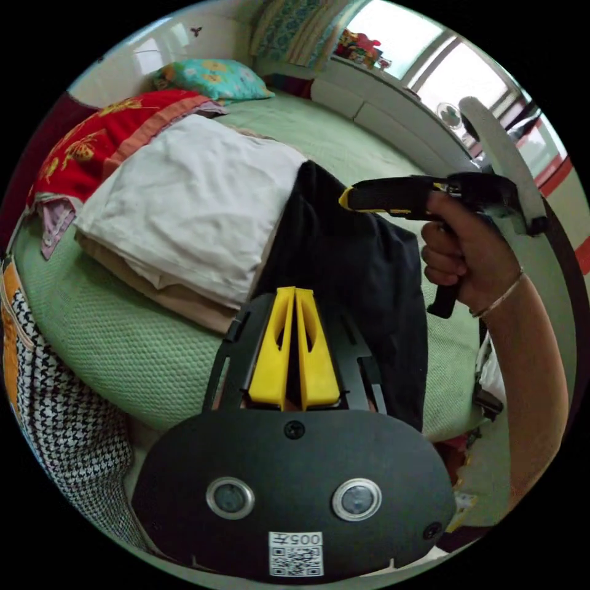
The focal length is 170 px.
(1) If you measured from the camera, how much farther would the spot at pixel (430,411) be than the spot at pixel (211,330), in centimeters?
Solution: 5.8
(2) Can you tell how far the spot at pixel (391,381) is from the camera, in centimeters?
Solution: 24.5
(3) 9 cm — is the spot at pixel (227,212) closer than that to the camera?
Solution: No
